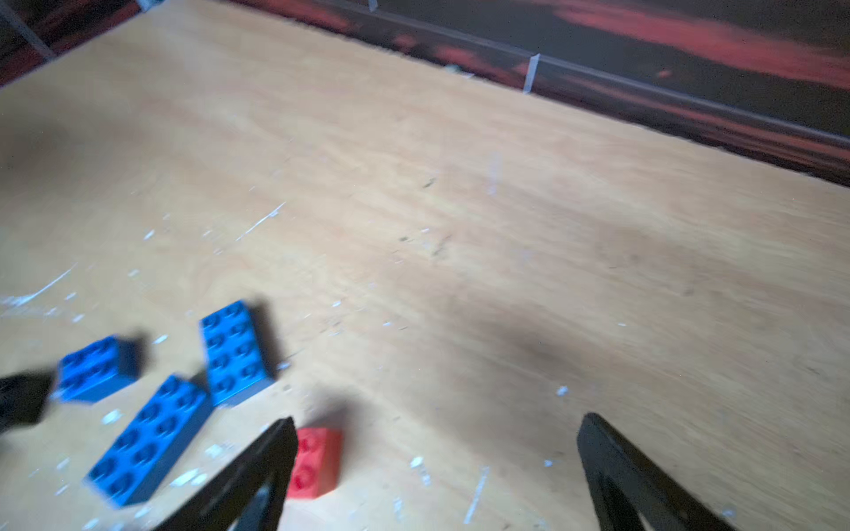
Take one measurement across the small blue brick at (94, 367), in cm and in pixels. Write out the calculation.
Real span ≈ 3.5 cm
Opposite edges: (85, 347), (107, 395)
Span in pixels = √((107 - 85)² + (395 - 347)²) = 53 px
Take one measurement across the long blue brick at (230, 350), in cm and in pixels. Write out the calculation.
Real span ≈ 6.4 cm
Opposite edges: (216, 311), (248, 397)
Span in pixels = √((248 - 216)² + (397 - 311)²) = 92 px
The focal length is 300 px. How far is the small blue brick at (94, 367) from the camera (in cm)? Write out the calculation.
Distance from the camera = focal length · real span / span in pixels = 300 · 3.5 / 53 = 19.8 cm
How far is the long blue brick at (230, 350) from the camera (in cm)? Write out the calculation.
Distance from the camera = focal length · real span / span in pixels = 300 · 6.4 / 92 = 20.9 cm
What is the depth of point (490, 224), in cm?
28.4
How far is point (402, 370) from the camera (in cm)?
22.2
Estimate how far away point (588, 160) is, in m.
0.324
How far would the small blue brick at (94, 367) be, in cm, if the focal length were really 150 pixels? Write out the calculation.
Distance from the camera = focal length · real span / span in pixels = 150 · 3.5 / 53 = 9.9 cm
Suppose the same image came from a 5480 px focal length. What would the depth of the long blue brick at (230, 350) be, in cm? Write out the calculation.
Distance from the camera = focal length · real span / span in pixels = 5480 · 6.4 / 92 = 381.2 cm
